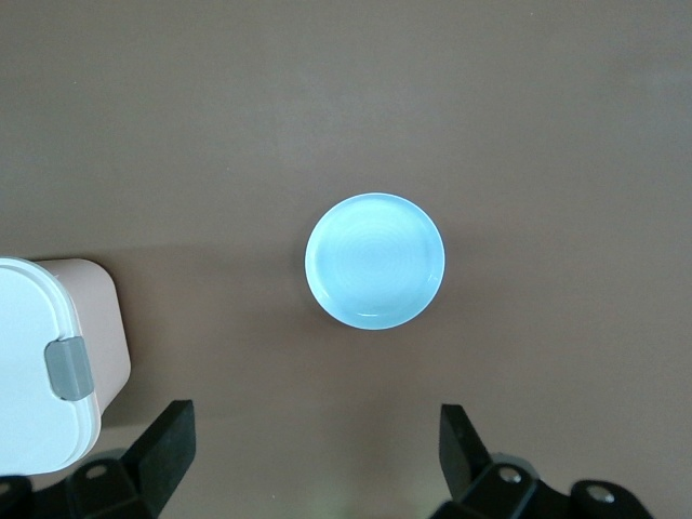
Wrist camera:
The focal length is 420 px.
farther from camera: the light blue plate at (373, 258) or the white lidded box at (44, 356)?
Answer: the light blue plate
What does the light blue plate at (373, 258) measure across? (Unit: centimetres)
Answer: 18.4 centimetres
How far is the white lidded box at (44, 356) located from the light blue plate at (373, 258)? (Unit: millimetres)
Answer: 383 millimetres
